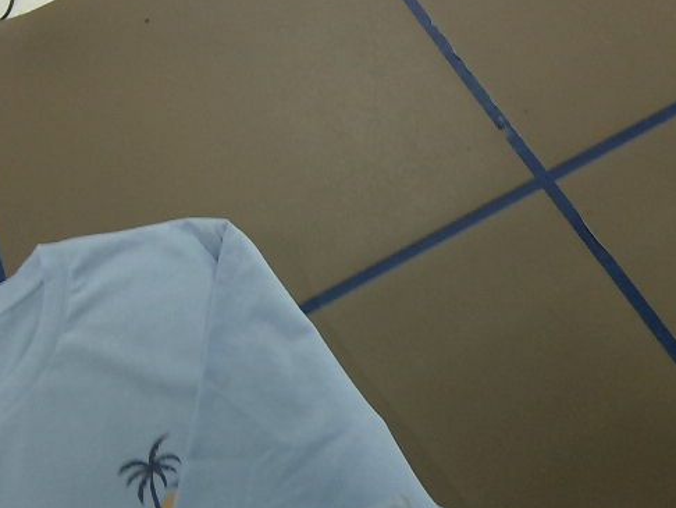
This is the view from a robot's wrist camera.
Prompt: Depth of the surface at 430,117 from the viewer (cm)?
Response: approx. 50.1 centimeters

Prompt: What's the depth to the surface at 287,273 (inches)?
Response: approx. 18.5 inches

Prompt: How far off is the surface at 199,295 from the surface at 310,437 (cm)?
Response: approx. 13.2 centimeters

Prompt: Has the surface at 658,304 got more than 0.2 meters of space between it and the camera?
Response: yes

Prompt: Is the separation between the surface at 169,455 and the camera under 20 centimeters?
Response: no

